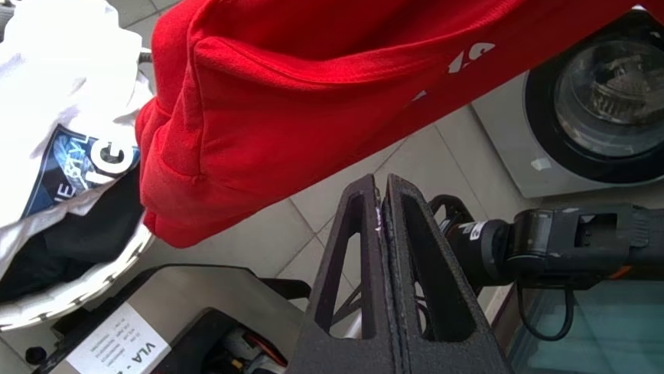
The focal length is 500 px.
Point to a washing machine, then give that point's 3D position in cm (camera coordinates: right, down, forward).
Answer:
[642, 99], at (88.0, -24.8, 140.5)

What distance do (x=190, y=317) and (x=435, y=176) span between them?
965 millimetres

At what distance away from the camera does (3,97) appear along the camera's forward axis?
54.3cm

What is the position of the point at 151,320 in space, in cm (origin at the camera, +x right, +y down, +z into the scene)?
(-24.9, 18.3, 67.5)

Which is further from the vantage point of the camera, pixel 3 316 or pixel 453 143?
pixel 453 143

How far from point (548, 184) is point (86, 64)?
1.453 m

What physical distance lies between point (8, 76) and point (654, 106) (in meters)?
1.519

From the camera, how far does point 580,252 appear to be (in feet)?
1.637

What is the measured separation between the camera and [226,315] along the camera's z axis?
74.2 cm

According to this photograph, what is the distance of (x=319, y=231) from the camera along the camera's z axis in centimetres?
116.3

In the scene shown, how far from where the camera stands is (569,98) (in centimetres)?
152.1

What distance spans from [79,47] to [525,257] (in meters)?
0.564

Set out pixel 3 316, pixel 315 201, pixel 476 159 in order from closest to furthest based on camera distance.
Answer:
pixel 3 316
pixel 315 201
pixel 476 159

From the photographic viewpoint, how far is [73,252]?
58.2 cm

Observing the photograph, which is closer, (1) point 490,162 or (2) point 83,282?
(2) point 83,282

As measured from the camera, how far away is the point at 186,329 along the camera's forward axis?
699 millimetres

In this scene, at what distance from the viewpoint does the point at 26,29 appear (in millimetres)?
545

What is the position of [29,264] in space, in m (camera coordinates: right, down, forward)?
(-0.351, 0.090, 0.570)
